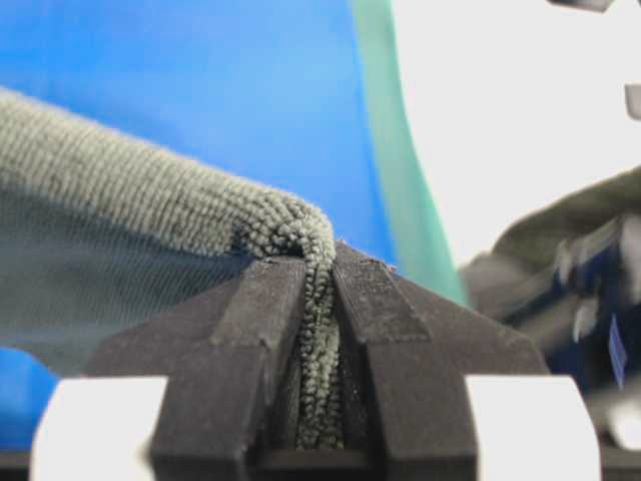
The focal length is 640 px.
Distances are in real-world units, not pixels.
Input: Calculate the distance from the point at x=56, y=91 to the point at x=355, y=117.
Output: About 0.22 metres.
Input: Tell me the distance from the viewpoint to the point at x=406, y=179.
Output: About 0.49 metres.
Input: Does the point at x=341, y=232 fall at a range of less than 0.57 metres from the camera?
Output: yep
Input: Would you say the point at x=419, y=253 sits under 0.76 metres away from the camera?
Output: yep
